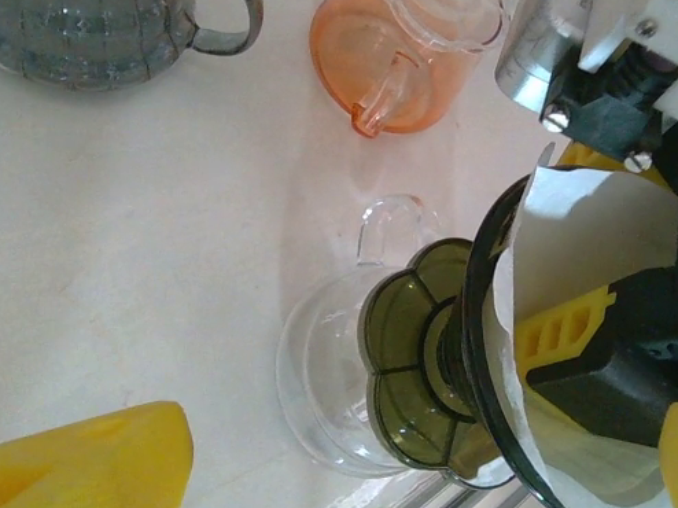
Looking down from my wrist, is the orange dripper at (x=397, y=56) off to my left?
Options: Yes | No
Yes

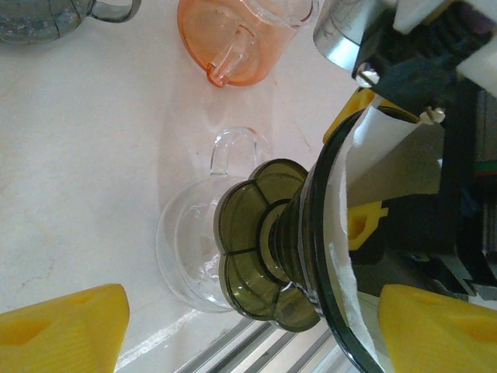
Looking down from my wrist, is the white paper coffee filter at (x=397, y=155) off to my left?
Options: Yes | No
No

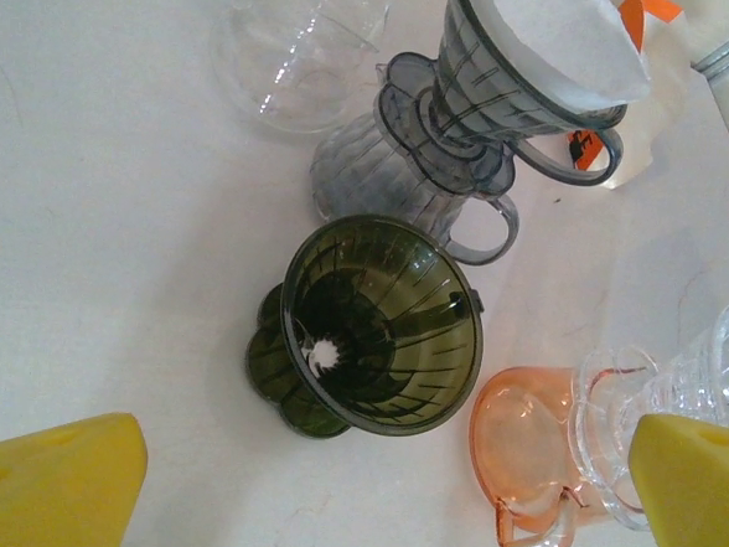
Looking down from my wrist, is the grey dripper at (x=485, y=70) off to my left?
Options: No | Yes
No

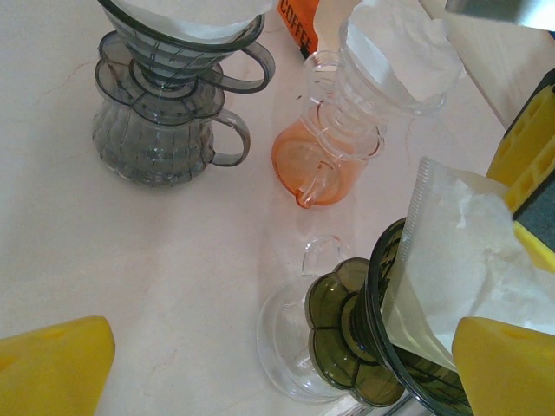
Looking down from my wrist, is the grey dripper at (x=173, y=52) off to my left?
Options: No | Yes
Yes

